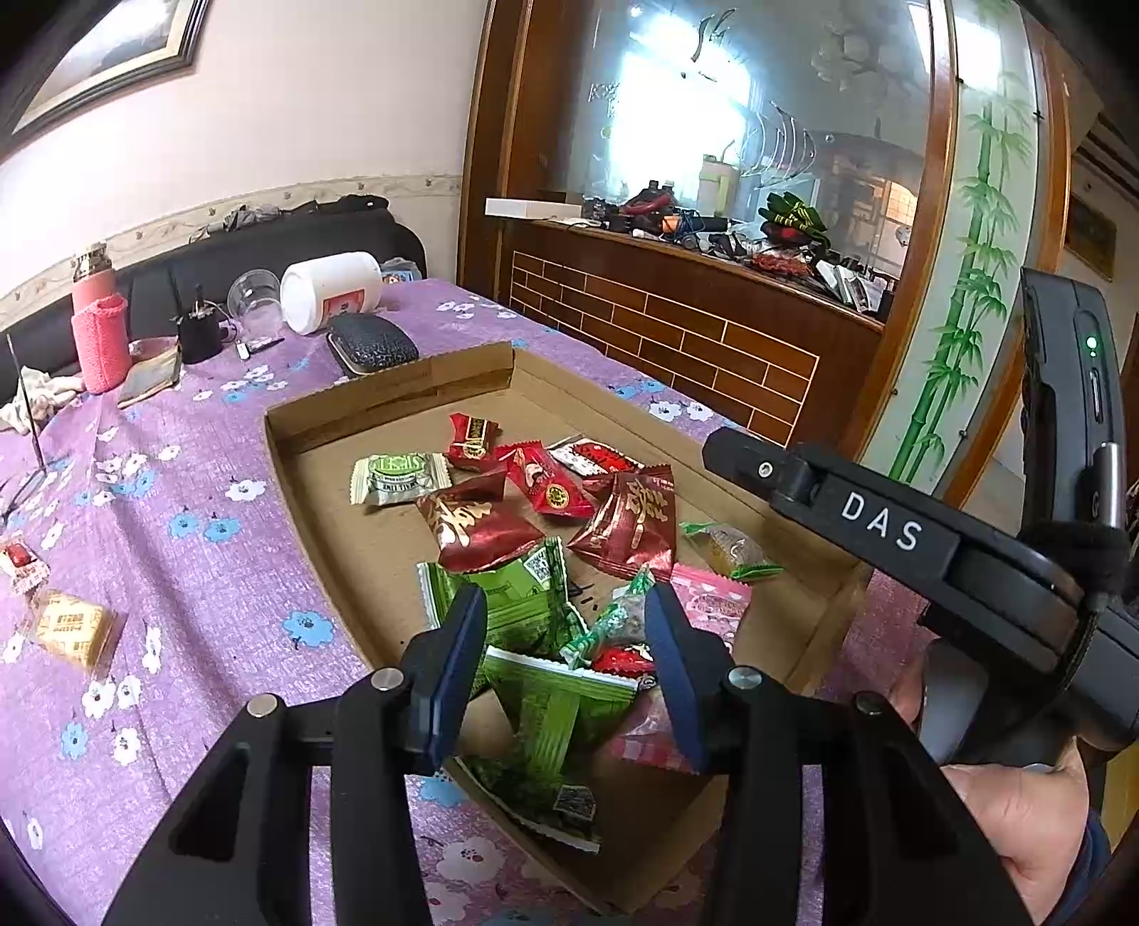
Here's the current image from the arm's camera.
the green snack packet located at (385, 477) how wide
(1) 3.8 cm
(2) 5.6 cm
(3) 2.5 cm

3

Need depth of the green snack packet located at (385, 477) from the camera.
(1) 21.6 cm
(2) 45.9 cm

1

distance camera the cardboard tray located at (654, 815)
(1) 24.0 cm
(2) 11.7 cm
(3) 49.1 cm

2

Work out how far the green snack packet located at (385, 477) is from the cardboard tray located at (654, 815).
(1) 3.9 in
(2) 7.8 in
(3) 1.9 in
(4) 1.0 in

2

